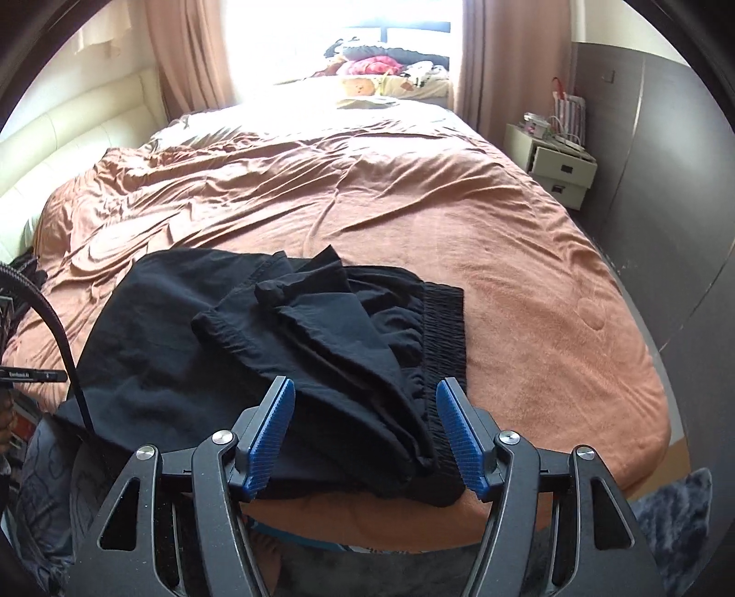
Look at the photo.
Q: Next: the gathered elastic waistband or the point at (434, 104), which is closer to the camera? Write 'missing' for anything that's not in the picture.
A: the gathered elastic waistband
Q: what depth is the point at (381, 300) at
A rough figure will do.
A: around 29 cm
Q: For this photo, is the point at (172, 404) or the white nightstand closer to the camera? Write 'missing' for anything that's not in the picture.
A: the point at (172, 404)
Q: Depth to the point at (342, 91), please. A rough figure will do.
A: around 122 cm
